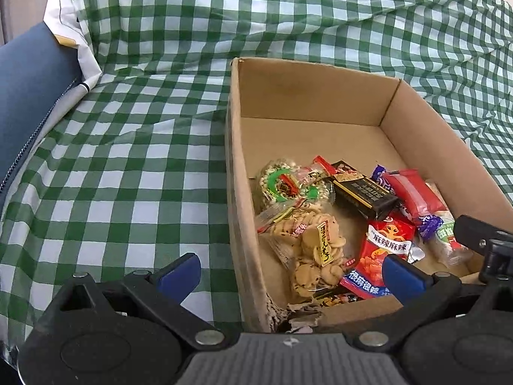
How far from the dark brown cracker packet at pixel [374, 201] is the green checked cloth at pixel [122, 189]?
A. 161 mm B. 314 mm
B
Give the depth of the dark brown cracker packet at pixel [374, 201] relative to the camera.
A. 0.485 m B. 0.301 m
B
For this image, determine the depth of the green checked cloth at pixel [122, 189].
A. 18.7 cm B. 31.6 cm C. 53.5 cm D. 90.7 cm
B
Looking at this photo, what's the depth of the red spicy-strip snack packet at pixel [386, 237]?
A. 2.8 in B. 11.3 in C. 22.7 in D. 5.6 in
B
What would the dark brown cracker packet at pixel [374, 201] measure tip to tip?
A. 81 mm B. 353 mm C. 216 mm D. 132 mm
A
